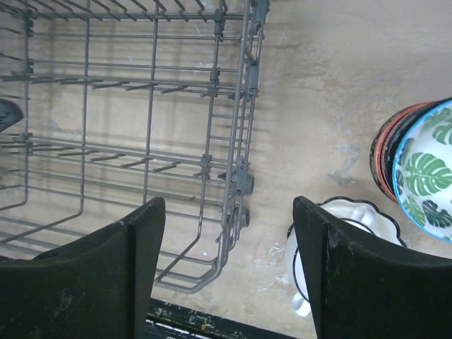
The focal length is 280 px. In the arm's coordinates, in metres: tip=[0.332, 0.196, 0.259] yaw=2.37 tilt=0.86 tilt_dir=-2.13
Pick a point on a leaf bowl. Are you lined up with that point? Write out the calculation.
Leaf bowl: at (422, 160)
Going straight down, the gripper lands at: (273, 173)
Offset right in the picture ≈ 0.153 m
Offset up in the picture ≈ 0.021 m
Picture right, in the arm's axes = (cos(yaw), sin(yaw)) = (cos(2.37), sin(2.37)) = (-0.717, 0.697)
Picture up, in the arm's axes = (-sin(yaw), cos(yaw)) = (-0.697, -0.717)
Move = offset right * picture right + offset up * picture up = 0.153 * (-0.717, 0.697) + 0.021 * (-0.697, -0.717) = (-0.124, 0.092) m
Goal = tip + move = (0.332, 0.196) + (-0.124, 0.092) = (0.208, 0.288) m
Length of the move = sqrt((-0.124)^2 + 0.092^2) = 0.154 m
Lined up (within 0.02 m)? 0.154 >= 0.02, so no
